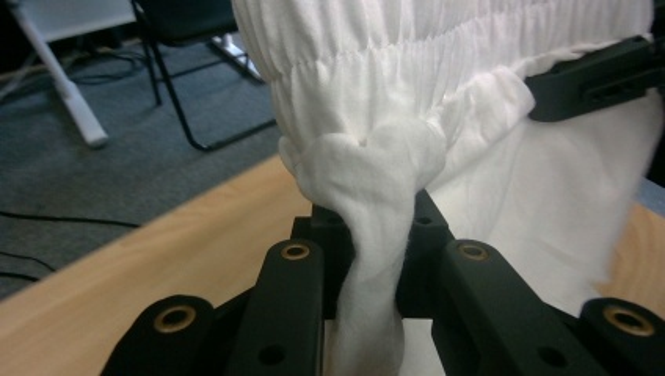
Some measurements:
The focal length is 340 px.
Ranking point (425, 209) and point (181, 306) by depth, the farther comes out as point (425, 209).
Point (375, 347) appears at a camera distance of 8.0 centimeters.
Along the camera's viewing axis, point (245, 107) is 152.4 centimeters out.
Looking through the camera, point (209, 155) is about 131.4 centimeters away.
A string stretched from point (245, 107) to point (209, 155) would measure 32.9 centimeters.
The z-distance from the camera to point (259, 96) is 158.1 centimeters.
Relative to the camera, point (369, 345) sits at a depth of 8.0 centimeters.
